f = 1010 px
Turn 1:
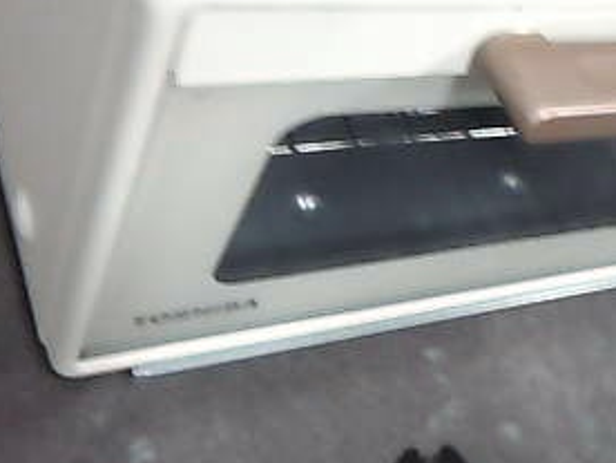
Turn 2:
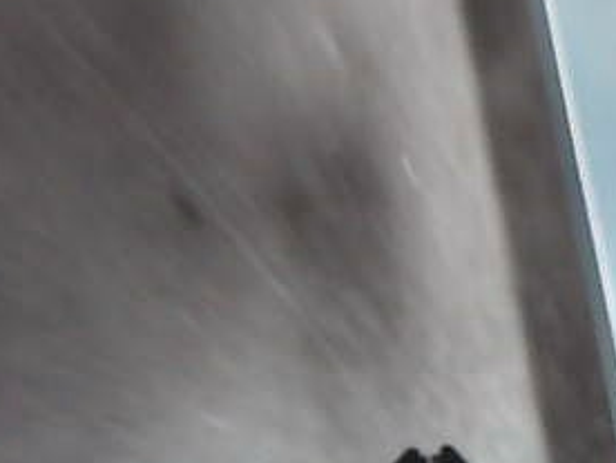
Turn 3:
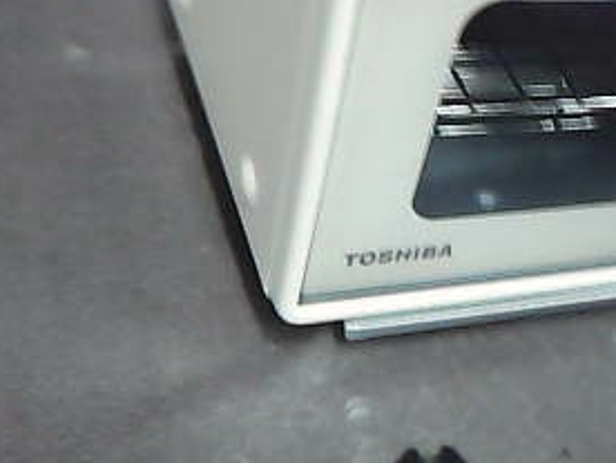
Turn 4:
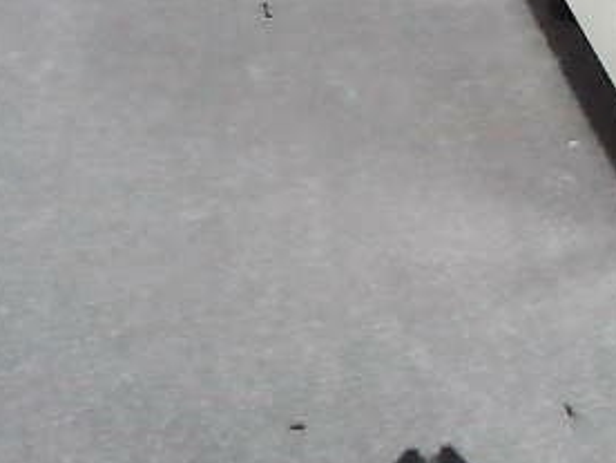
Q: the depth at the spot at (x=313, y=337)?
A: Approximately 29.8 cm.
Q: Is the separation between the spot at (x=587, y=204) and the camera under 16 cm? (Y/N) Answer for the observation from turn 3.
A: N.
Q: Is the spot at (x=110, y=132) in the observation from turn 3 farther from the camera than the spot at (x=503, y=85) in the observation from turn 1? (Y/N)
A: Y.
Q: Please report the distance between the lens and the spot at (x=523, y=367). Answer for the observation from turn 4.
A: Approximately 28.3 cm.
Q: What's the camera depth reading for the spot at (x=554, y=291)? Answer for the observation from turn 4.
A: Approximately 30.7 cm.
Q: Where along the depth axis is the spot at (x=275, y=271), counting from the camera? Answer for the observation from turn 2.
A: Approximately 19.0 cm.
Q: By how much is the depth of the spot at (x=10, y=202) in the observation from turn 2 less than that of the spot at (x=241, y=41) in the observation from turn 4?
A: 26.1 cm.
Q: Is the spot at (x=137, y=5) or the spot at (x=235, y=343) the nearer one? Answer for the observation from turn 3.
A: The spot at (x=235, y=343).
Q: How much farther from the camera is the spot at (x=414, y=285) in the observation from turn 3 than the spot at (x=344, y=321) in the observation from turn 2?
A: 17.9 cm.
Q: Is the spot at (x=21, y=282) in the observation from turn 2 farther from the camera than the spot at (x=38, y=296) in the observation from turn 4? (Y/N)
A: N.
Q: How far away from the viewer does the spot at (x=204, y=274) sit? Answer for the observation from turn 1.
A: Approximately 31.4 cm.
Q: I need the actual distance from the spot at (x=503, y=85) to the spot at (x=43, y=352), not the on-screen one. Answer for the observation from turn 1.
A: Approximately 20.8 cm.
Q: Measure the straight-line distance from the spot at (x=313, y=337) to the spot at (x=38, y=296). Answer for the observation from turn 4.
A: Approximately 8.5 cm.
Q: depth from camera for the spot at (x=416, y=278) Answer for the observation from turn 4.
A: Approximately 31.5 cm.
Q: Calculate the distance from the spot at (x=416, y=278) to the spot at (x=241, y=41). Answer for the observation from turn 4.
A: Approximately 17.3 cm.
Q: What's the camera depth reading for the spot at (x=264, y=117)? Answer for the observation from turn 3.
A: Approximately 34.4 cm.
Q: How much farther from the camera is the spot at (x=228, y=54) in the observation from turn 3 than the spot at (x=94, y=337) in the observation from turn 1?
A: 5.8 cm.
